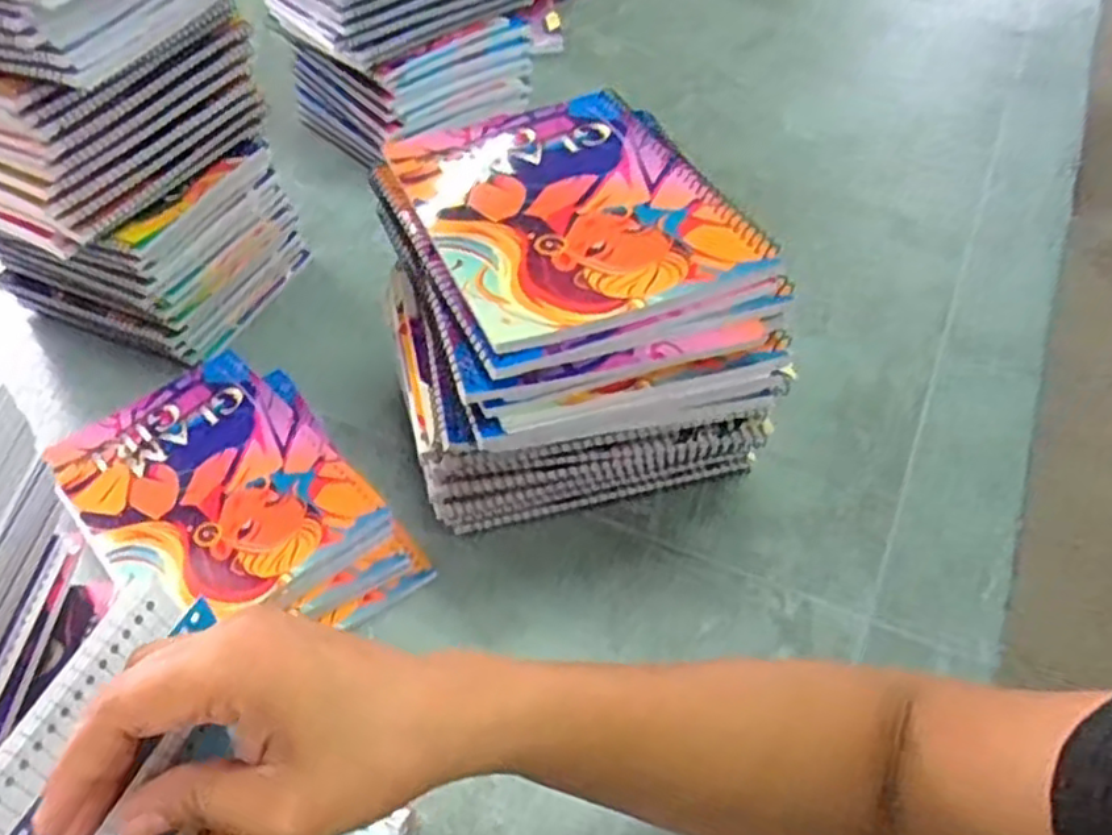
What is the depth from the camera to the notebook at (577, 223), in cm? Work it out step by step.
Opposite edges: (378, 170), (778, 264)
Physical size across the view ≈ 21.4 cm
Size in pixels = √((778 - 378)² + (264 - 170)²) = 411 px
Focal length ≈ 860 px
Depth = focal length · physical size / size in pixels = 860 · 21.4 / 411 = 44.8 cm
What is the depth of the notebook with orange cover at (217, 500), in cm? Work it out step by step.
Opposite edges: (149, 393), (295, 602)
Physical size across the view ≈ 15.8 cm
Size in pixels = √((295 - 149)² + (602 - 393)²) = 255 px
Depth = focal length · physical size / size in pixels = 860 · 15.8 / 255 = 53.3 cm
